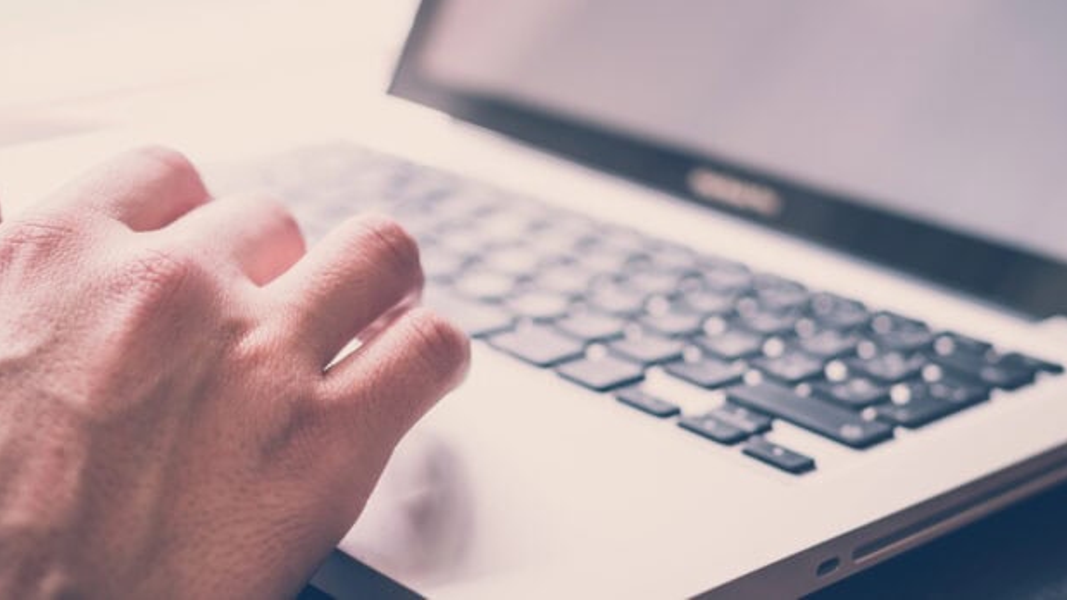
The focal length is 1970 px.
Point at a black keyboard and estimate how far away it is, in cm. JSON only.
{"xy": [655, 311], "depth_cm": 51.4}
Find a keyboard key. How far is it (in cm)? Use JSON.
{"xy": [811, 414], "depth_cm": 45.6}
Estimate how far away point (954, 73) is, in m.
0.542
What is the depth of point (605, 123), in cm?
60.8
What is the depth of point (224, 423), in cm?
40.7
